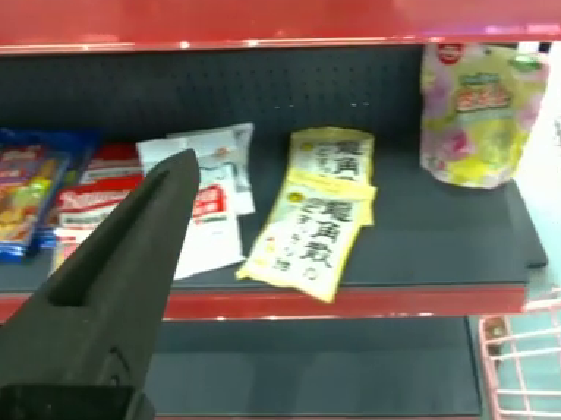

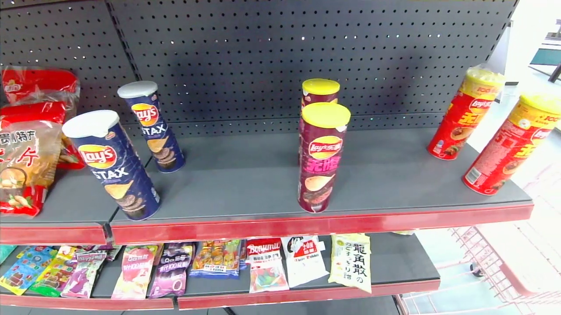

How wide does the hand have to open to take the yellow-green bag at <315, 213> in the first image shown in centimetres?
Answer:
12 centimetres
